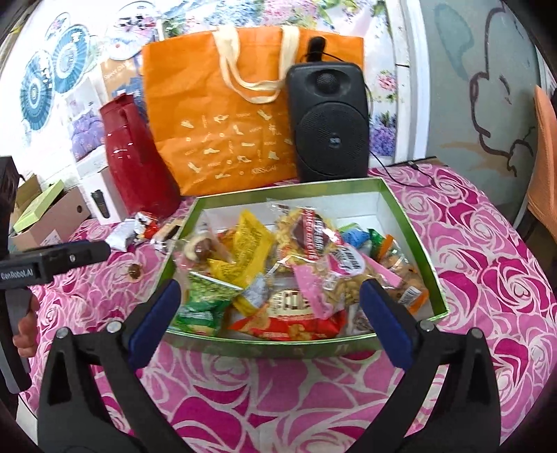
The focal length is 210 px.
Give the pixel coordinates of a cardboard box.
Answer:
[45,220]

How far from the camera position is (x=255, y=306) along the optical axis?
211 mm

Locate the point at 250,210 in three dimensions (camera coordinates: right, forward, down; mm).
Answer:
(-27, 327, -13)

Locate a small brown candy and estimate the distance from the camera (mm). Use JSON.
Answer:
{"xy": [134, 272], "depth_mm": 296}

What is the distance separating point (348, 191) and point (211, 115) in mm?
271

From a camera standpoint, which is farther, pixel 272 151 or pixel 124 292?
pixel 272 151

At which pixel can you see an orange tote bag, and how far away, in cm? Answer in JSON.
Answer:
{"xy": [226, 118], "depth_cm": 35.8}

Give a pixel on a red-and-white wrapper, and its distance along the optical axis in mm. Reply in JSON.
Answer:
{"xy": [144, 223], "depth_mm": 359}

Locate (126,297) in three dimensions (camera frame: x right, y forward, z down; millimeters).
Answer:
(-220, 264, 121)

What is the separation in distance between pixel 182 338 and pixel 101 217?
0.501 metres

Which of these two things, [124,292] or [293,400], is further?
[124,292]

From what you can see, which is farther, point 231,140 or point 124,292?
point 231,140

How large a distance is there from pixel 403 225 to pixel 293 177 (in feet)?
0.916

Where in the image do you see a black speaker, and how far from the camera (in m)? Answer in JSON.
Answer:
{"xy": [327, 118], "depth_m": 0.278}

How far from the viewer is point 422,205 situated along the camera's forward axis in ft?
1.000

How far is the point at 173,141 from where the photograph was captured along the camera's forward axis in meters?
0.356

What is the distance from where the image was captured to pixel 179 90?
0.981 feet

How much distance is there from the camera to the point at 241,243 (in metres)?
0.228

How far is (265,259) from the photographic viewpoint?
22.2 centimetres

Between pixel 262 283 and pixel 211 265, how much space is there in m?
0.057

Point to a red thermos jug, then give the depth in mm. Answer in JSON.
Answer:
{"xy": [139, 167], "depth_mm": 376}

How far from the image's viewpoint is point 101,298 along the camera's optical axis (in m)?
0.261

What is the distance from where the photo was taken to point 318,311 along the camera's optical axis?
0.152 meters
